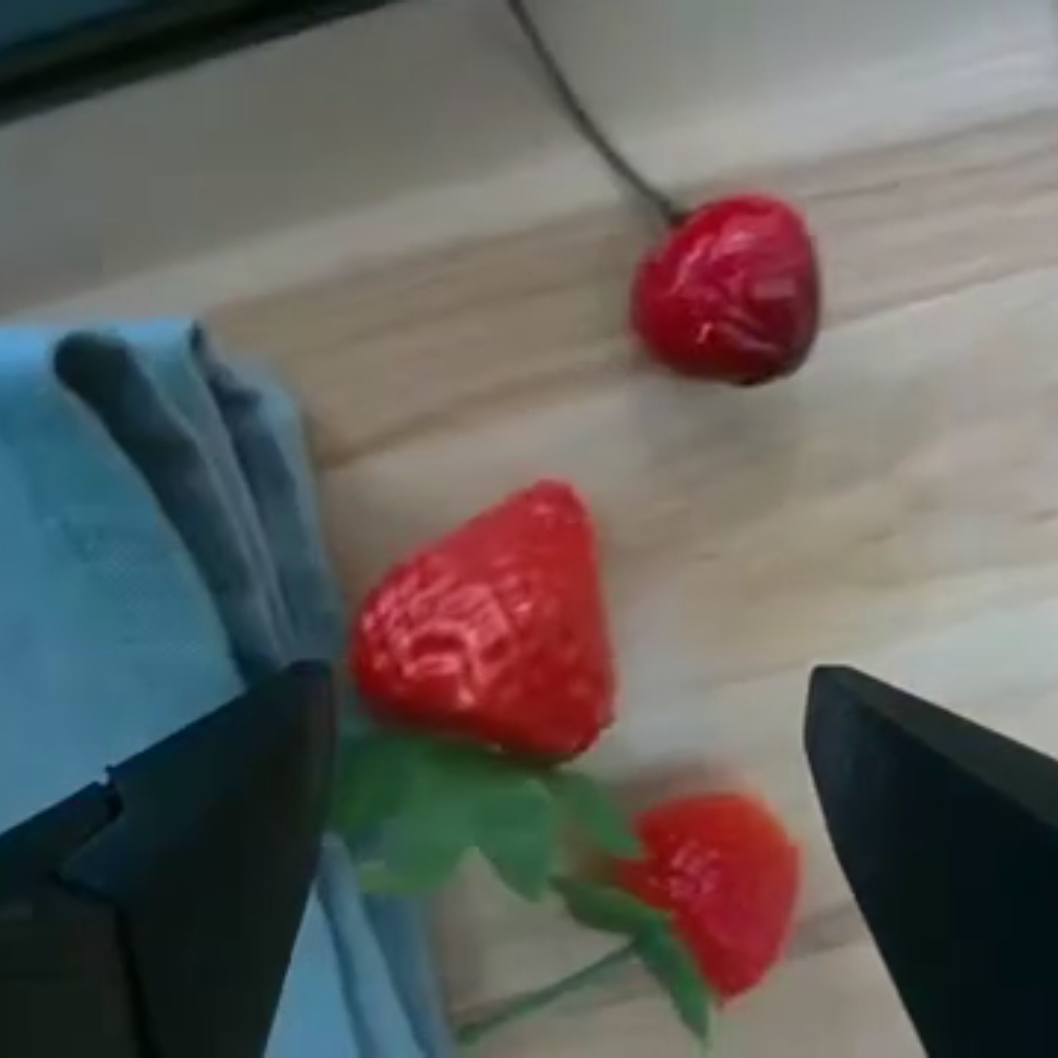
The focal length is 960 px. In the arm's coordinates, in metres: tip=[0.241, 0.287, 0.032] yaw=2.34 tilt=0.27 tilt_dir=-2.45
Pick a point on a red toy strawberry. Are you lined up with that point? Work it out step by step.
Red toy strawberry: pixel (489, 621)
Where the gripper would land: (574, 703)
Offset right in the picture ≈ -0.010 m
Offset up in the picture ≈ 0.010 m
Picture right, in the arm's axes = (cos(yaw), sin(yaw)) = (cos(2.34), sin(2.34)) = (-0.696, 0.718)
Picture up, in the arm's axes = (-sin(yaw), cos(yaw)) = (-0.718, -0.696)
Move = offset right × picture right + offset up × picture up = -0.010 × (-0.696, 0.718) + 0.010 × (-0.718, -0.696) = (0.000, -0.014) m
Goal = tip + move = (0.241, 0.287) + (0.000, -0.014) = (0.241, 0.273) m
Length of the move = √(0.000² + (-0.014)²) = 0.014 m
Lined up (within 0.02 m)? 0.014 < 0.02, so yes
